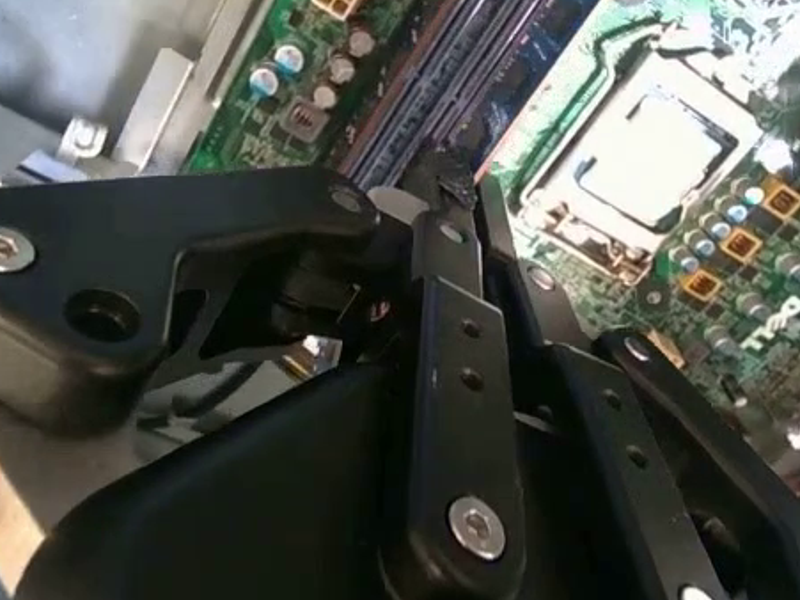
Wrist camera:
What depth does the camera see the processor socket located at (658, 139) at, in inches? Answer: 8.3in
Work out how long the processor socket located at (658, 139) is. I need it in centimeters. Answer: 6.6cm
